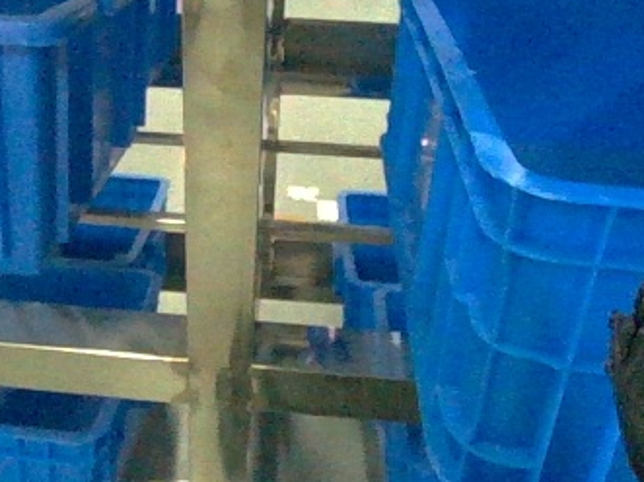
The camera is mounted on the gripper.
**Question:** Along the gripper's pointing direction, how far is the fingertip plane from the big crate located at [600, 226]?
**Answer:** Along the tool axis, the big crate located at [600, 226] sits beyond the tool tip by 15.3 centimeters.

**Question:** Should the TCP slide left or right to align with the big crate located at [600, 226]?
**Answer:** Measured against the claw, the big crate located at [600, 226] lies right.

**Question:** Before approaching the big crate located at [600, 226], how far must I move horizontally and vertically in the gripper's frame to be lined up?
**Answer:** In the gripper frame, pointing the fingers straight at the big crate located at [600, 226] calls for a shift of 12.4 centimeters right and 10.0 centimeters down.

